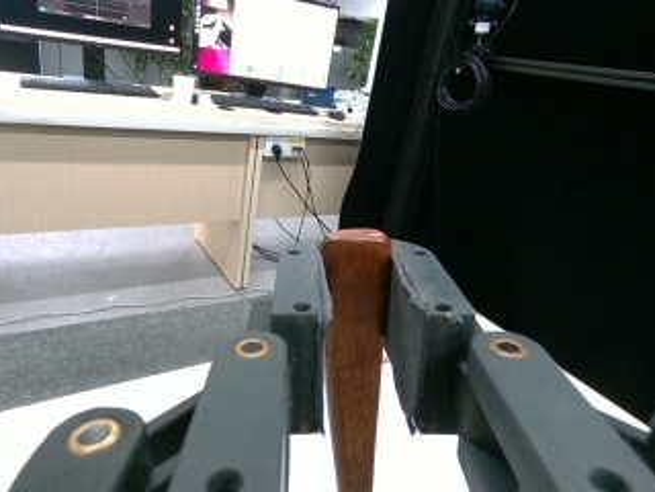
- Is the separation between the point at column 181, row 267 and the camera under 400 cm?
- Yes.
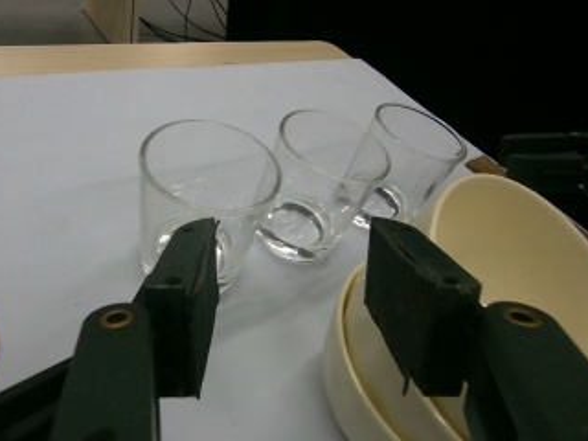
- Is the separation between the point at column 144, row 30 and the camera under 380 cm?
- Yes.
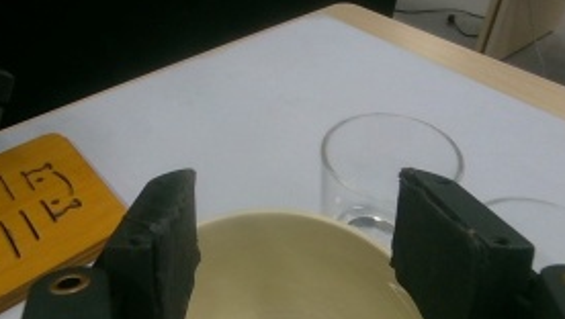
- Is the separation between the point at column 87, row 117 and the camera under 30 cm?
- No.
